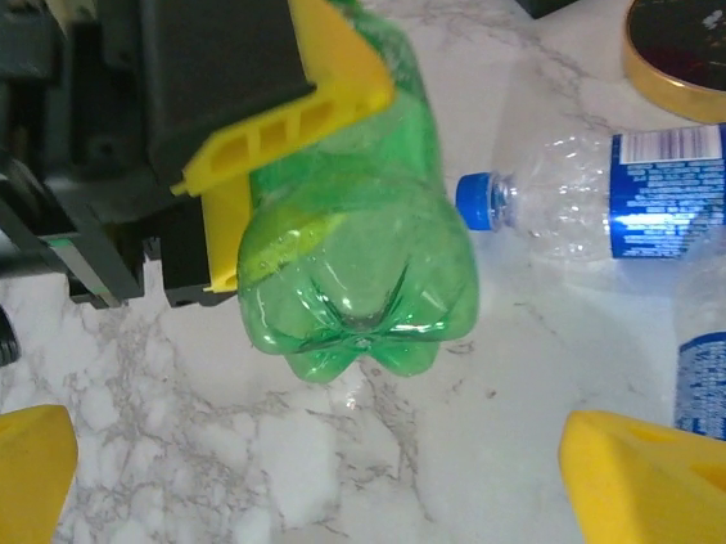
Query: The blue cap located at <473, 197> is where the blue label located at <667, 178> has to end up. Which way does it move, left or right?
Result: left
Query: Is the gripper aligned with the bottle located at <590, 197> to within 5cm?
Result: no
